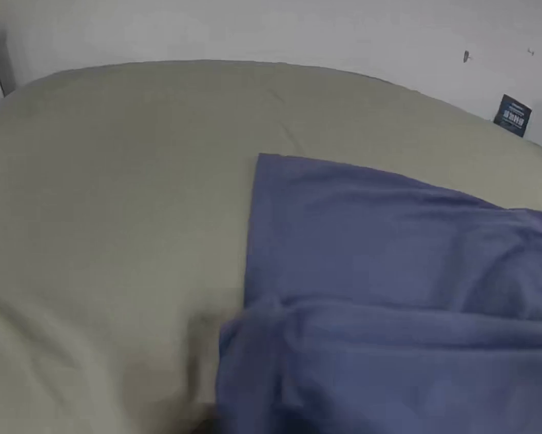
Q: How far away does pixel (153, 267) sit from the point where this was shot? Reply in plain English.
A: Measured from the camera, pixel (153, 267) is 18.9 centimeters away.
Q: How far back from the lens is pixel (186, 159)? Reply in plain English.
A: The estimated depth of pixel (186, 159) from the camera is 29.9 centimeters.
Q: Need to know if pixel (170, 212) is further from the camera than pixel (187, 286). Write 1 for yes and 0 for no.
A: 1
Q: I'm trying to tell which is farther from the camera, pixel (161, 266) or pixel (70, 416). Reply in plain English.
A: Of pixel (161, 266) and pixel (70, 416), the one farther from the camera is pixel (161, 266).
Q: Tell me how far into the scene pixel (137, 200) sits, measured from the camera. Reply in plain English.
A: Pixel (137, 200) is at a depth of 24.3 centimeters.
